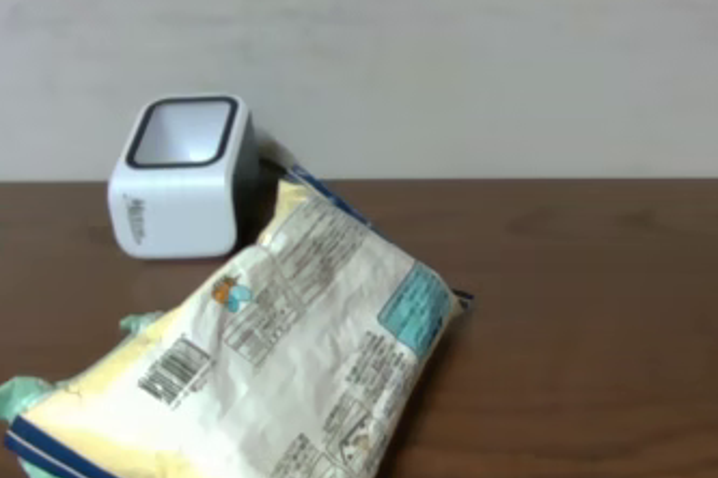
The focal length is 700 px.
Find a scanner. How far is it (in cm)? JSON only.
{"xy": [180, 173], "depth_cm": 48.0}
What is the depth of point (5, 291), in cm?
47.7
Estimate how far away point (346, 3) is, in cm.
54.4
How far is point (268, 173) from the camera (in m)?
0.618
